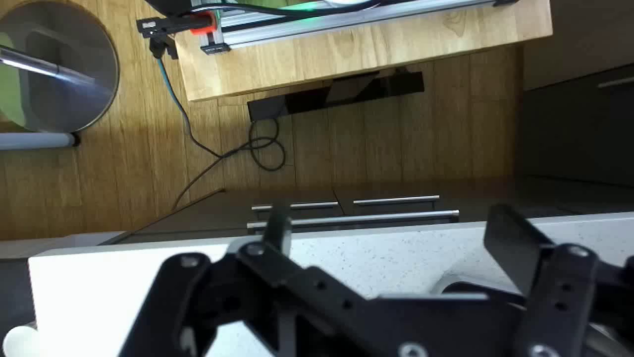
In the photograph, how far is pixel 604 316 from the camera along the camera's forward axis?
0.114 meters

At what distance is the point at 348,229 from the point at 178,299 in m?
0.456

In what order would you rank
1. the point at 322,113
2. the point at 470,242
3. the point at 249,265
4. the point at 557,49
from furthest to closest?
1. the point at 322,113
2. the point at 557,49
3. the point at 470,242
4. the point at 249,265

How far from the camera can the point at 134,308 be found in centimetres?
50.3

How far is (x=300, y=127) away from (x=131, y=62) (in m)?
0.703

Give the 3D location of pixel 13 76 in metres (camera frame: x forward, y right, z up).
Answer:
(1.434, -1.207, 0.409)

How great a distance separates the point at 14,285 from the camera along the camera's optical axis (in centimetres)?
109.2

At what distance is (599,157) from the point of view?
0.950 m

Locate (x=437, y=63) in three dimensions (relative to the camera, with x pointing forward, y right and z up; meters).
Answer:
(1.372, 0.444, 0.441)

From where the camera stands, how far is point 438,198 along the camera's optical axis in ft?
2.450

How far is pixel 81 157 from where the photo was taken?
144.6 centimetres

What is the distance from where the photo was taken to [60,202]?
1467mm

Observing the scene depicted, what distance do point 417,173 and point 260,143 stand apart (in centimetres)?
62.6

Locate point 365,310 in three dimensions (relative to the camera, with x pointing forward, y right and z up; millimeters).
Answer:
(84, 11, -30)

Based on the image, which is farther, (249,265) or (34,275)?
(34,275)

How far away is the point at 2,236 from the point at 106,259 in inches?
55.38

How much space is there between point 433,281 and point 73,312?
50.0 centimetres

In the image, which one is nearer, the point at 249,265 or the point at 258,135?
the point at 249,265

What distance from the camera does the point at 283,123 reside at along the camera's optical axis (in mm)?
1402

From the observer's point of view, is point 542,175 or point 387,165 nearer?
point 542,175

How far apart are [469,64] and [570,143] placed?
1.591ft

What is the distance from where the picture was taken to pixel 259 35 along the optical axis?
1.844 feet

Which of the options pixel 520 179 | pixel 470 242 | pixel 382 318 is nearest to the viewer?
pixel 382 318
